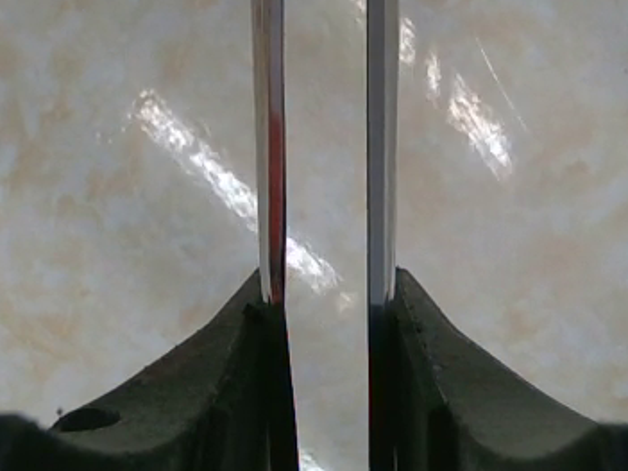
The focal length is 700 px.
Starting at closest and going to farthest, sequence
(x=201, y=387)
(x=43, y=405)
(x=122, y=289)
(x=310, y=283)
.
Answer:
(x=201, y=387) → (x=310, y=283) → (x=122, y=289) → (x=43, y=405)

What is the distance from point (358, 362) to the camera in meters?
0.31

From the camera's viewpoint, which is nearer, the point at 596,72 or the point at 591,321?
the point at 596,72

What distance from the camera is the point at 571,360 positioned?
28.4 centimetres

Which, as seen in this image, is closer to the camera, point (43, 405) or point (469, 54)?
point (469, 54)

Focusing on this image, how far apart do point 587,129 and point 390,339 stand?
0.468ft

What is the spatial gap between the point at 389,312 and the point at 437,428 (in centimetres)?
5.0

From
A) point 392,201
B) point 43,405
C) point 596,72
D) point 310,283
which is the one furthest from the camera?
point 43,405

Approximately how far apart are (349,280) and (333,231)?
24 millimetres

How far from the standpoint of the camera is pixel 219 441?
7.1 centimetres

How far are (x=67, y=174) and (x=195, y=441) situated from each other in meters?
0.24

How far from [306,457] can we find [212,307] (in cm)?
9.7

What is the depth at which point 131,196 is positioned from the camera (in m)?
0.28

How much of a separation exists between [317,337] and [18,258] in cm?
13.4

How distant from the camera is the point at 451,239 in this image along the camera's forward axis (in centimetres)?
26.3

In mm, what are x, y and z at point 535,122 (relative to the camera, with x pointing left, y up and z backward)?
(-75, 38, -230)

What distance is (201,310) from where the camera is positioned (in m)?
0.31

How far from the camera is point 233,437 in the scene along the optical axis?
0.08m

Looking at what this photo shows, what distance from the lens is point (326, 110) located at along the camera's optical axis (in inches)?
9.57

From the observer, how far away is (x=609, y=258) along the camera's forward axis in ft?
0.83

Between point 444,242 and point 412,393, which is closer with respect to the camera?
point 412,393

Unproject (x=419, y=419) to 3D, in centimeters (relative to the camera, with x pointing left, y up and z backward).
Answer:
(-1.3, -2.3, -8.7)

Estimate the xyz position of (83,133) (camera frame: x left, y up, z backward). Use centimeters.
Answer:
(8.7, 3.9, -26.9)
